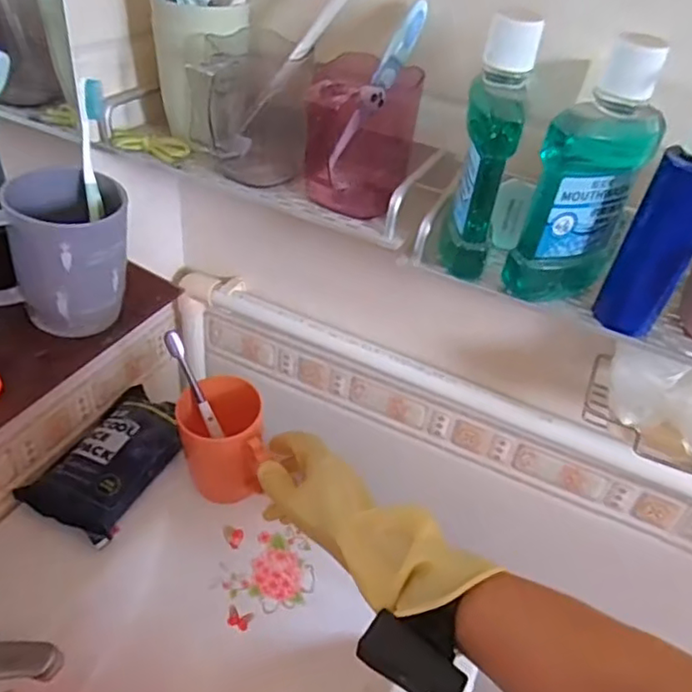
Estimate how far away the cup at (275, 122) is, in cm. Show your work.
Endpoints: (260, 29), (260, 188)
Physical size ≈ 13.3 cm
Size in the image = 188 - 29 = 159 px
Focal length ≈ 610 px
Distance from the camera = focal length * physical size / size in the image = 610 * 13.3 / 159 = 51.0 cm
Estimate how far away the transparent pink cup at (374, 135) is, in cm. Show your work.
Endpoints: (364, 53), (364, 220)
Physical size ≈ 12.8 cm
Size in the image = 220 - 53 = 167 px
Distance from the camera = focal length * physical size / size in the image = 610 * 12.8 / 167 = 46.8 cm
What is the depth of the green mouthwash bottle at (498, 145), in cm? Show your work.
Endpoints: (515, 13), (463, 278)
Physical size ≈ 18.4 cm
Size in the image = sqrt((515 - 463)^2 + (278 - 13)^2) = 270 px
Distance from the camera = focal length * physical size / size in the image = 610 * 18.4 / 270 = 41.6 cm
